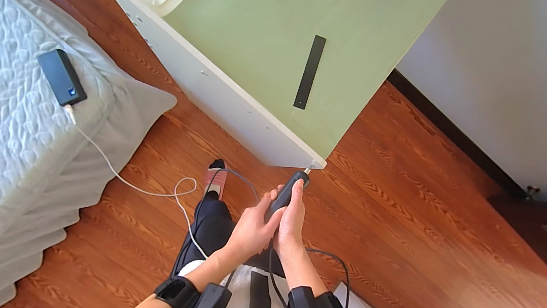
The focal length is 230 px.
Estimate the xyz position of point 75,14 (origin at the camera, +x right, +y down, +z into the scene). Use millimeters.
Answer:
(-898, -632, 1051)

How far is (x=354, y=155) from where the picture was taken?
1.240 m

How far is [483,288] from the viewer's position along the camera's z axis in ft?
4.426

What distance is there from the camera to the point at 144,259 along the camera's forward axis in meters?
1.052

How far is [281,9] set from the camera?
1.519 feet

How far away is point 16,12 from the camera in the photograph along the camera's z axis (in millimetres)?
629

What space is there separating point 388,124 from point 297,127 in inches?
40.84

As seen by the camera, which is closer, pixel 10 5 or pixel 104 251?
pixel 10 5

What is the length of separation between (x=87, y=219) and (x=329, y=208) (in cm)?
113.0

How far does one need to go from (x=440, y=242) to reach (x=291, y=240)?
134.7cm

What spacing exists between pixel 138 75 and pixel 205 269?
1094mm

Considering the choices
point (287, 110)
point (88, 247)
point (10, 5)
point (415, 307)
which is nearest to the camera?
point (287, 110)

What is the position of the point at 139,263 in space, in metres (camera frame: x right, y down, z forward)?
(-0.604, 0.495, 1.046)

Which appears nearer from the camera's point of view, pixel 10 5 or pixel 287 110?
pixel 287 110

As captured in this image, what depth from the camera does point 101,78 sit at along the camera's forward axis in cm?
65.2

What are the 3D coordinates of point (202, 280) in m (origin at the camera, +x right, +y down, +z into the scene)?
(-0.099, 0.177, 0.323)

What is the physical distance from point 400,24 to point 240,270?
61.3cm

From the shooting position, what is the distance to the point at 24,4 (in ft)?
2.075

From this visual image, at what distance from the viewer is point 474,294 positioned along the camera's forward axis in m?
1.338

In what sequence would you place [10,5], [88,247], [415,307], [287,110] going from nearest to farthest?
[287,110] < [10,5] < [88,247] < [415,307]

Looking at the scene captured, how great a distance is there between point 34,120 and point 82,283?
30.81 inches

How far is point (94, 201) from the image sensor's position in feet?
3.295

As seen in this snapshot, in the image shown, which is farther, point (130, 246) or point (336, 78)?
point (130, 246)
